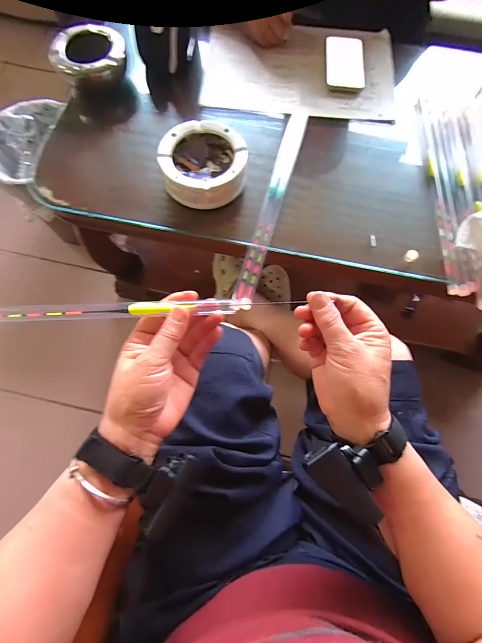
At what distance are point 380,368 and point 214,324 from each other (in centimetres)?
15.9

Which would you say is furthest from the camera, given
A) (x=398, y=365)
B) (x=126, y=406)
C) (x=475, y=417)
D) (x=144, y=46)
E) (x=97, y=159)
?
(x=475, y=417)

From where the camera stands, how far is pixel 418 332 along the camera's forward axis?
0.954m

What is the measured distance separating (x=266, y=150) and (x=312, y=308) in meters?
0.409

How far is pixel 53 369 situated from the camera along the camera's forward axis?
982 millimetres

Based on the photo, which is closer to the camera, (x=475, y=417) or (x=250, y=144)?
(x=250, y=144)

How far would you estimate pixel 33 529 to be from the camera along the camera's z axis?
239mm

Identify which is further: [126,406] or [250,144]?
[250,144]

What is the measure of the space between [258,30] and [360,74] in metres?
0.229

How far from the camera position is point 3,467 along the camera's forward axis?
916 mm

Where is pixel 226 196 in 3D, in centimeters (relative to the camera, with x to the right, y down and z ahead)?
(-2.4, -20.5, 51.9)

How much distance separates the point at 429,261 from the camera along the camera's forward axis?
513 millimetres

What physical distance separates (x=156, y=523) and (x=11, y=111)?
1014mm

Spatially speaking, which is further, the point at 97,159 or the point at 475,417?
the point at 475,417

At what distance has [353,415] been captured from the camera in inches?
10.89

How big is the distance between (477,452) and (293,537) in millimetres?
799

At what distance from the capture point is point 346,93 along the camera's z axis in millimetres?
628

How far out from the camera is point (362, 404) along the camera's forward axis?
0.271 meters

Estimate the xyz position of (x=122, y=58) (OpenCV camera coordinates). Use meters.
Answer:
(-0.219, -0.485, 0.582)

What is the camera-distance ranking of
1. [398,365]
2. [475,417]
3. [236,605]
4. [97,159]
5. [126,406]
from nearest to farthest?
[126,406], [236,605], [398,365], [97,159], [475,417]

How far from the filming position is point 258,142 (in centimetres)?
57.9

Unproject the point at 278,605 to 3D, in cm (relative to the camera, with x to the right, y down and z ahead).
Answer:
(3.5, 26.4, 29.3)

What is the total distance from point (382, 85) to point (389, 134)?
129mm
